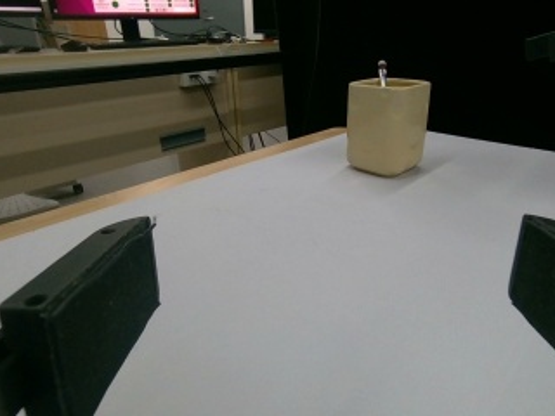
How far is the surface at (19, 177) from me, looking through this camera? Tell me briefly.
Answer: The surface at (19, 177) is at a depth of 1281 mm.
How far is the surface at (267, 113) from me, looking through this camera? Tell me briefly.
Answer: The surface at (267, 113) is at a depth of 1818 mm.
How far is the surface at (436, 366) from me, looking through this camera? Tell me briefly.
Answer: The surface at (436, 366) is at a depth of 207 mm.
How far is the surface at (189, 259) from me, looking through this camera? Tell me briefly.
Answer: The surface at (189, 259) is at a depth of 322 mm.
